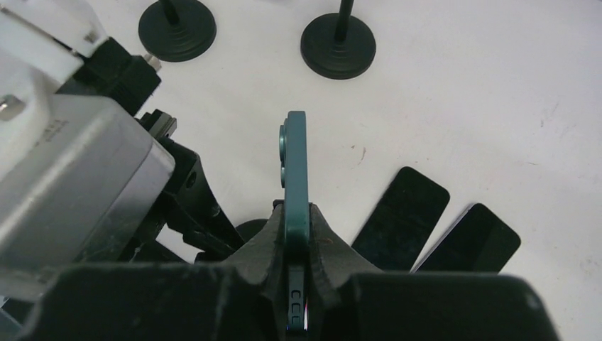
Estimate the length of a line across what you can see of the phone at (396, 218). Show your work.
Actual size ≈ 7.1 cm
Endpoints: (376, 206), (428, 238)
Size in the image = √((428 - 376)² + (238 - 206)²) = 61 px
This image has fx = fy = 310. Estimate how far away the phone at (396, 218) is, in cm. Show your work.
Distance from the camera = focal length · actual size / size in the image = 310 · 7.1 / 61 = 36.1 cm
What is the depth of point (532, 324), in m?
0.030
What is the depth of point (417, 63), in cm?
45.9
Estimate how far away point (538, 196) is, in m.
0.395
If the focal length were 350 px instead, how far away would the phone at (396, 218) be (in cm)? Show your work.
Distance from the camera = focal length · actual size / size in the image = 350 · 7.1 / 61 = 40.7 cm
